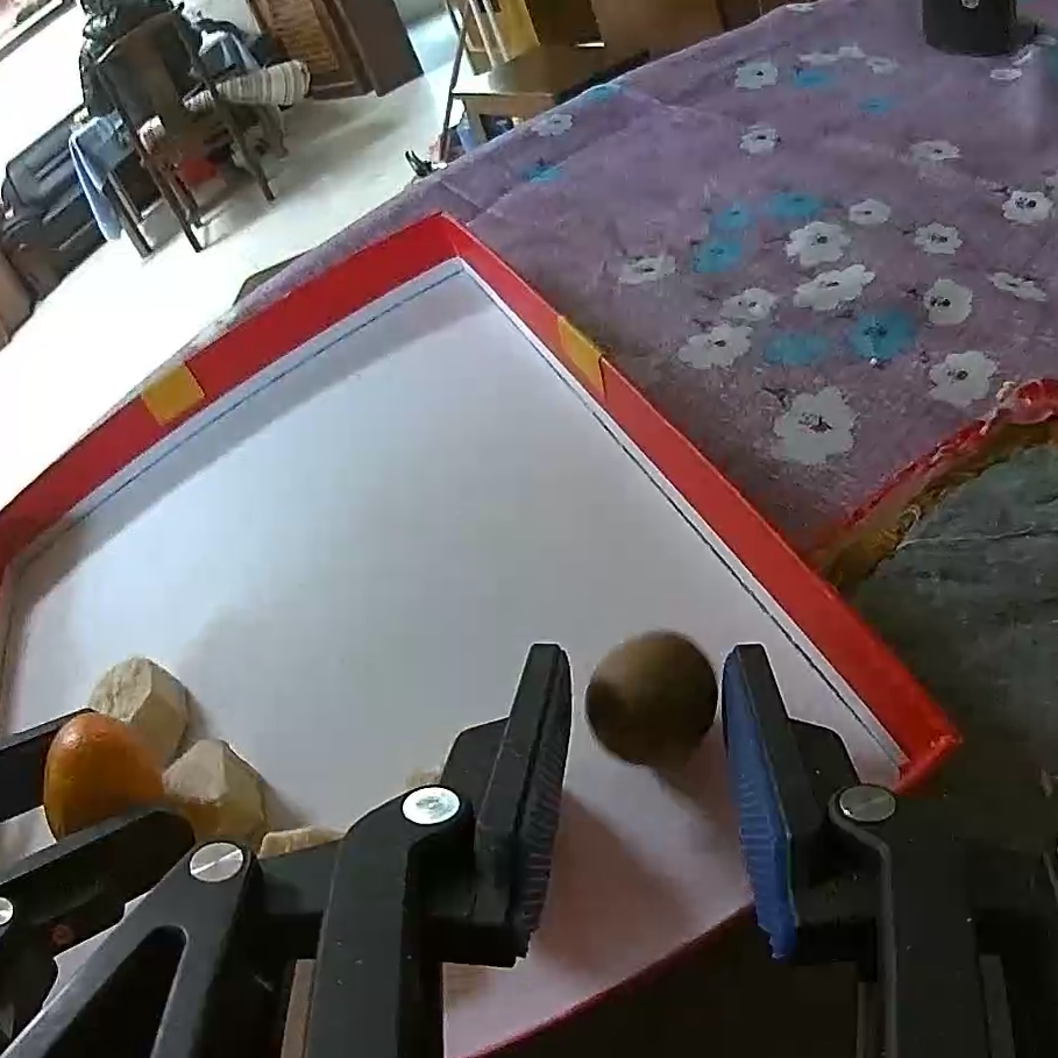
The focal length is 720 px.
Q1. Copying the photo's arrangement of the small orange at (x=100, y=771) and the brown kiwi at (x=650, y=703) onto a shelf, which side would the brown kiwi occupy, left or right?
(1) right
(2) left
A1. (1)

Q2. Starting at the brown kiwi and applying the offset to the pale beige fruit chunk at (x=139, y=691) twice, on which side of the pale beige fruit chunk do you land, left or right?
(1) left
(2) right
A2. (1)

